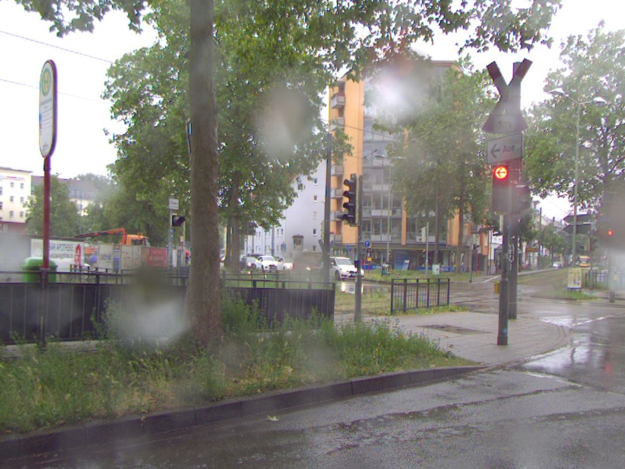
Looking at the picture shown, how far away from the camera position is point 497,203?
35.6ft

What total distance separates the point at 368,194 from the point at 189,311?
61.7 meters

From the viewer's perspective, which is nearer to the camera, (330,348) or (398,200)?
(330,348)

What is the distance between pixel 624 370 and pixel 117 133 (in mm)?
23487

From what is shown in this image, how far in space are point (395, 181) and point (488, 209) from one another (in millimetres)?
48353

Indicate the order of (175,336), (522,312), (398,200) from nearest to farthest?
(175,336) < (522,312) < (398,200)

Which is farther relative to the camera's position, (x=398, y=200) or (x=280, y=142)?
(x=398, y=200)

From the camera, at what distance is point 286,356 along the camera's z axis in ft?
23.3

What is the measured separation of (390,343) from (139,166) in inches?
849

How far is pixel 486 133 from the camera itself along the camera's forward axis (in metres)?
11.1

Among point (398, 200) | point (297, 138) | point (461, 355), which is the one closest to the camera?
point (461, 355)

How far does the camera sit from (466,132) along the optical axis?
1106 centimetres

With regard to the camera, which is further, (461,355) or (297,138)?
(297,138)

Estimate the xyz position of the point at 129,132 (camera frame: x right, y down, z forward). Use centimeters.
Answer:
(-843, -451, 2682)

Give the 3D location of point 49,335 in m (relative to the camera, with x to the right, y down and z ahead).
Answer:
(-3.26, 1.19, 7.05)

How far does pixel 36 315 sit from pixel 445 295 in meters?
15.1

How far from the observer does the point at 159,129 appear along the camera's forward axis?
93.9 ft

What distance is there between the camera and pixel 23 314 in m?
6.93

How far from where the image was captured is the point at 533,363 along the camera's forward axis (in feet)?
27.9

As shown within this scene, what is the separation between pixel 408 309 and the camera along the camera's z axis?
1689 centimetres

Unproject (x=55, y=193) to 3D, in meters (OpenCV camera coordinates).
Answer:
(-26.92, -4.20, 60.27)

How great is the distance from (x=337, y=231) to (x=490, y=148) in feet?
205

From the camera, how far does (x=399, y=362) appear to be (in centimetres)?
795
